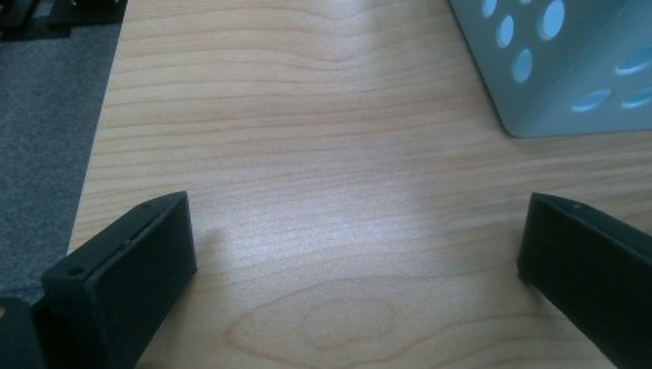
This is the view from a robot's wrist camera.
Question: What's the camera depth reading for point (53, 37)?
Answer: 50.3 in

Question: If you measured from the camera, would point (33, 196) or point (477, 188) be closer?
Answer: point (477, 188)

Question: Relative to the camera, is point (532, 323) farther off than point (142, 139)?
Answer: no

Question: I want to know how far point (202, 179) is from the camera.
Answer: 6.0 in

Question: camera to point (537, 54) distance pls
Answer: 5.3 in

